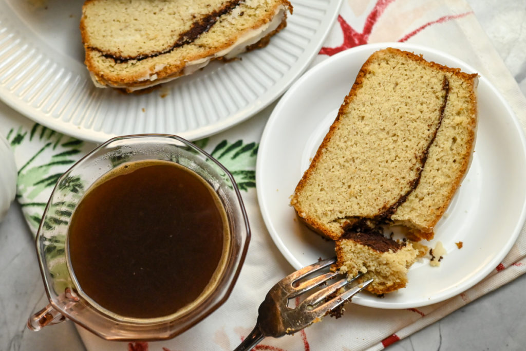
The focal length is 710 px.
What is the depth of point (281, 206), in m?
0.363
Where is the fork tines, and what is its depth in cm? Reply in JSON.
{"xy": [326, 292], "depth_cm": 33.6}
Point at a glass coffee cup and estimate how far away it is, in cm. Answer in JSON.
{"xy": [64, 246], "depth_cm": 32.7}
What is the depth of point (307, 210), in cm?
35.4
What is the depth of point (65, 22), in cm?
37.5
